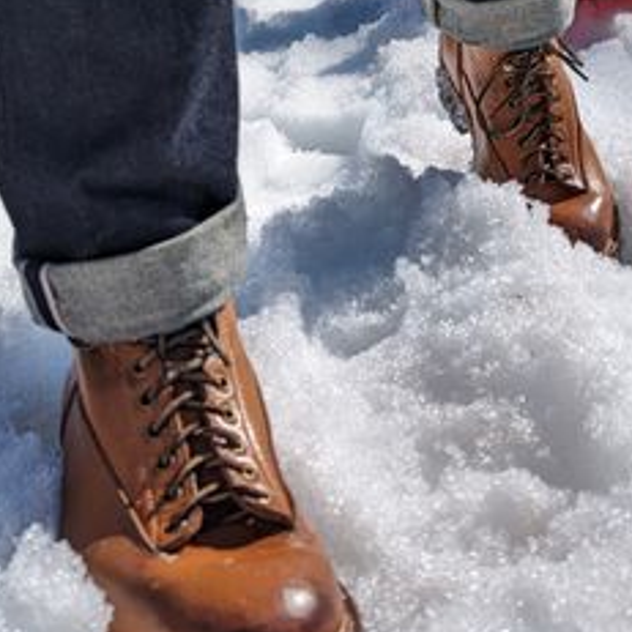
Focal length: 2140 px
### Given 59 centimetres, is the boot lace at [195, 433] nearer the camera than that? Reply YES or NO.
NO

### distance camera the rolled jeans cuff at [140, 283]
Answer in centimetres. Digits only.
107.0

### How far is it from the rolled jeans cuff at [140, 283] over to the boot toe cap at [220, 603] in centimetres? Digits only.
16.9

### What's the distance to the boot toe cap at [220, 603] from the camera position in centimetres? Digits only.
99.7

